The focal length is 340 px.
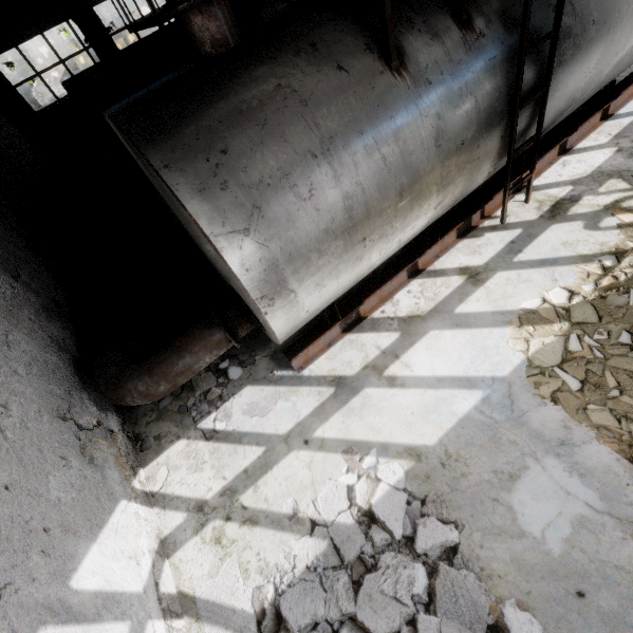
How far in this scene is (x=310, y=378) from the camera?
516cm

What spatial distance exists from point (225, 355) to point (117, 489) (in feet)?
8.13

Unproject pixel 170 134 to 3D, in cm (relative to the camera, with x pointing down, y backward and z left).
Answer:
(-171, -317, 138)

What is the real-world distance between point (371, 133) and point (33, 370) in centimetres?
514

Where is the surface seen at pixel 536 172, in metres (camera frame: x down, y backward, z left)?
(-2.69, -6.42, -4.10)

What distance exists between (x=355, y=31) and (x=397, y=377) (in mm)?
4085

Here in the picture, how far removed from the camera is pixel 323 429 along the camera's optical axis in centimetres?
459

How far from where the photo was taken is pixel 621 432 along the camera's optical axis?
357 cm

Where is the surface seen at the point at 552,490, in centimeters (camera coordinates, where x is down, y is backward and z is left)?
(176, -345, -237)

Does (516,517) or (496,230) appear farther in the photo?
(496,230)

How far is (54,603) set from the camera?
2616mm

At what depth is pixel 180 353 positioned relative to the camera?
465cm

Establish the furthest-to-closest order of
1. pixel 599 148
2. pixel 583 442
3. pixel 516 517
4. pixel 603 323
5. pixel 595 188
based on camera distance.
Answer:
pixel 599 148, pixel 595 188, pixel 603 323, pixel 583 442, pixel 516 517

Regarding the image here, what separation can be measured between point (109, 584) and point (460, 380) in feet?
14.4

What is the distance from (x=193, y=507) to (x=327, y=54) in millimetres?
5609

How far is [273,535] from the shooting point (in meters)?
3.97

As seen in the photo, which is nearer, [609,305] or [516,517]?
[516,517]

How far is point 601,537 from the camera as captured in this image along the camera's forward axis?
10.3 ft

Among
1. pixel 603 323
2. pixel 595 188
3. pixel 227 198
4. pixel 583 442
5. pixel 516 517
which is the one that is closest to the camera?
pixel 227 198

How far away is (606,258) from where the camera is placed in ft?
16.0

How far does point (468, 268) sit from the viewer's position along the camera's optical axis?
5542 mm

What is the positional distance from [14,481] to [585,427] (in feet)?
18.7

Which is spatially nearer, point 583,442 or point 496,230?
point 583,442
